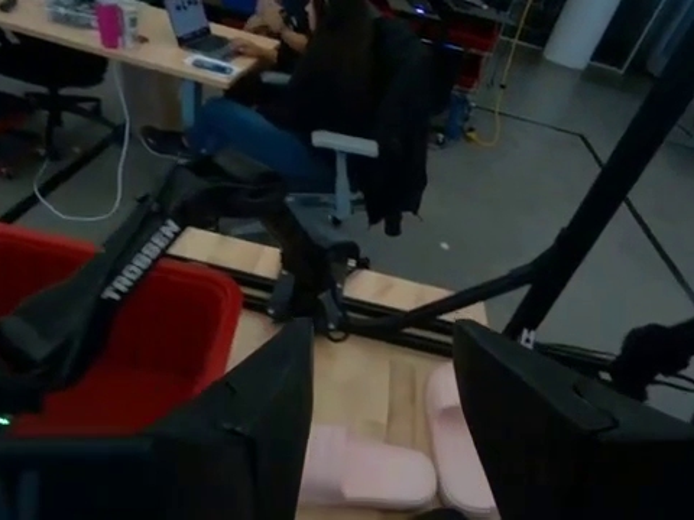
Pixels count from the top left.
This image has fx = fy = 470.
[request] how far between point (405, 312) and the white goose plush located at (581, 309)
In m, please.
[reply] I don't see the white goose plush anywhere in the frame.
